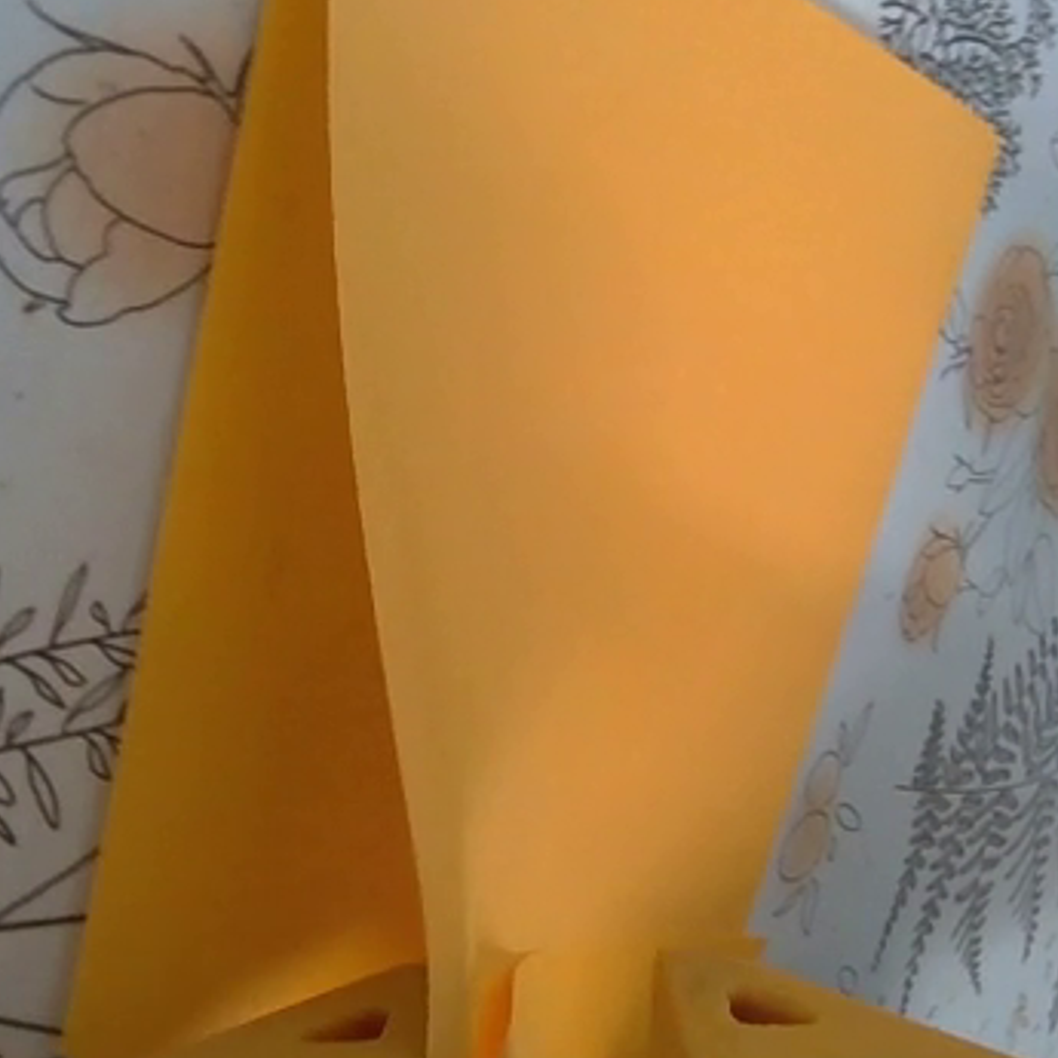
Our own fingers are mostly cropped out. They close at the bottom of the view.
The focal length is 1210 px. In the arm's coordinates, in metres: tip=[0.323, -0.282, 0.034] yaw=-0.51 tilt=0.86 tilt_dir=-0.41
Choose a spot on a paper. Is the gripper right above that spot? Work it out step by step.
Paper: at (639, 302)
Spot straight below the gripper: (432, 939)
Offset right in the picture ≈ 0.036 m
Offset up in the picture ≈ 0.048 m
Picture right, in the arm's axes = (cos(yaw), sin(yaw)) = (cos(-0.51), sin(-0.51)) = (0.873, -0.488)
Picture up, in the arm's axes = (-sin(yaw), cos(yaw)) = (0.488, 0.873)
Move = offset right × picture right + offset up × picture up = 0.036 × (0.873, -0.488) + 0.048 × (0.488, 0.873) = (0.055, 0.024) m
Target = tip + move = (0.323, -0.282) + (0.055, 0.024) = (0.378, -0.258) m
Length of the move = √(0.055² + 0.024²) = 0.060 m
Lined up (within 0.02 m)? 0.060 ≥ 0.02, so no
